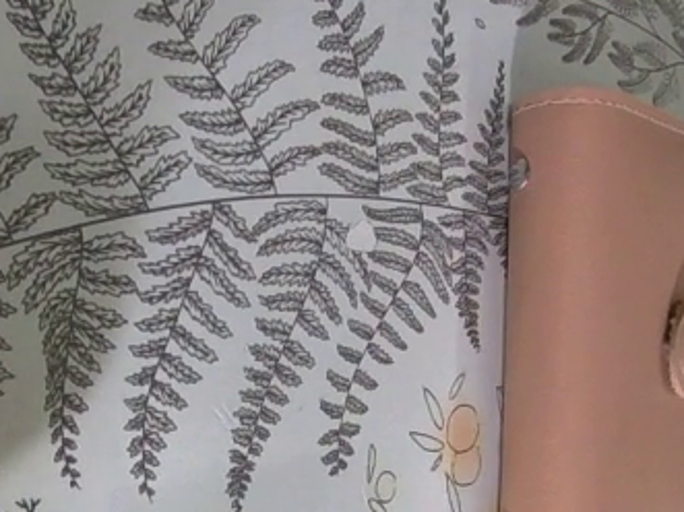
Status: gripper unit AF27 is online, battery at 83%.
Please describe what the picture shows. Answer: The picture shows a pale surface printed with dark fern-like leaves and a few orange fruits, with a smooth pink item with a stitched edge at the right.
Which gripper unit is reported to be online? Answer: The gripper unit reported to be online is AF27.
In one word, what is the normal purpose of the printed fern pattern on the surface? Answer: Decoration
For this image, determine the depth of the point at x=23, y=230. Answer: Approximately 4.1 inches
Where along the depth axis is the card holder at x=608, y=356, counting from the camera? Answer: Approximately 6.6 inches
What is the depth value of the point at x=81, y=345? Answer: Approximately 4.3 inches
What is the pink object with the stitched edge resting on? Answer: The pink object is resting on a surface printed with leaves.
